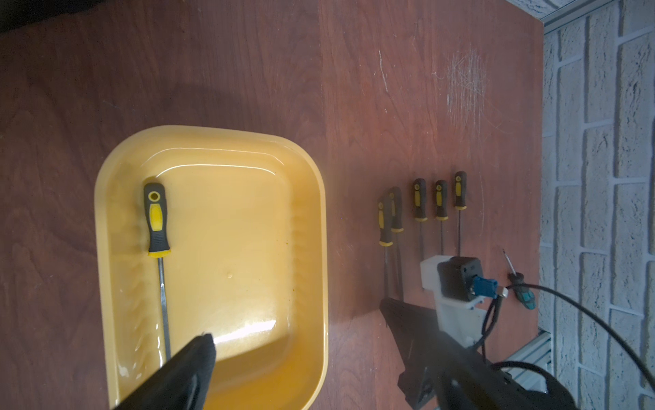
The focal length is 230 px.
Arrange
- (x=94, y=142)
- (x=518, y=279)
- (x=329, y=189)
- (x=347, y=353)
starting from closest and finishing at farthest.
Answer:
(x=94, y=142) < (x=329, y=189) < (x=347, y=353) < (x=518, y=279)

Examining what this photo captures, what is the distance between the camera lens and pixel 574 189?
21.45 inches

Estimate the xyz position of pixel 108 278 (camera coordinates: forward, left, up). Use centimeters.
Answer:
(15.0, 14.1, -4.2)

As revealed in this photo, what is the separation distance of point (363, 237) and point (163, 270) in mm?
234

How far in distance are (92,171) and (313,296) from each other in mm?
223

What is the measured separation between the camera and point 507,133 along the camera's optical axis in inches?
18.91

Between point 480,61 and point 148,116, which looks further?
point 480,61

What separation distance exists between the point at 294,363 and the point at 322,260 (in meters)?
0.126

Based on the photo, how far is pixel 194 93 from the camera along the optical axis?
0.739 feet

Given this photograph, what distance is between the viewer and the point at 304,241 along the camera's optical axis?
0.249 m

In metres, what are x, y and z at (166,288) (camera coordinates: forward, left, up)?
(0.217, 0.149, -0.070)

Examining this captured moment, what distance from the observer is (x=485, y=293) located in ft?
0.674

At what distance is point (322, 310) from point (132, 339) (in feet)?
0.518

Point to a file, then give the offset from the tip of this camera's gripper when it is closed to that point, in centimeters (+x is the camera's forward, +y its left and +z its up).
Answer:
(156, 220), offset (10.6, 14.7, 4.2)

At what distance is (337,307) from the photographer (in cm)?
30.9

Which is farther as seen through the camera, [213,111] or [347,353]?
[347,353]

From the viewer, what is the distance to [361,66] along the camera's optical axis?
0.310m

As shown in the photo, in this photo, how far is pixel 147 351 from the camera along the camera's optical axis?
0.206 meters

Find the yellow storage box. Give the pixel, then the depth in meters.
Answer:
(212,135), 0.181 meters
